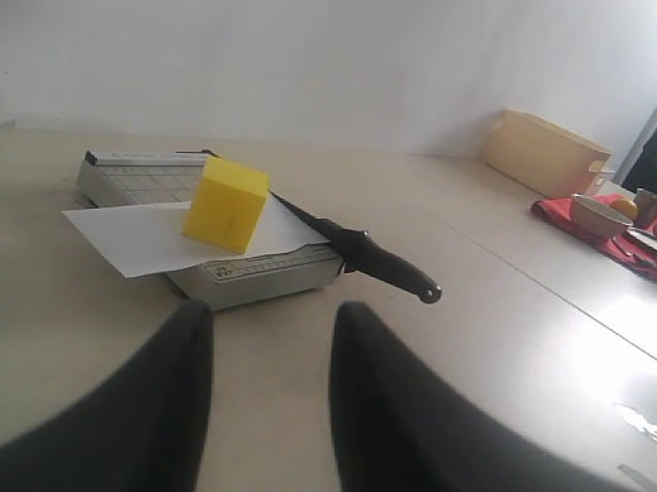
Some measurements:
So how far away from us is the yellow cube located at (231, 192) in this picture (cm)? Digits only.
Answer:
53.3
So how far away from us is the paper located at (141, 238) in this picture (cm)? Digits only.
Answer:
51.7
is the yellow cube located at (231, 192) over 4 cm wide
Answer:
yes
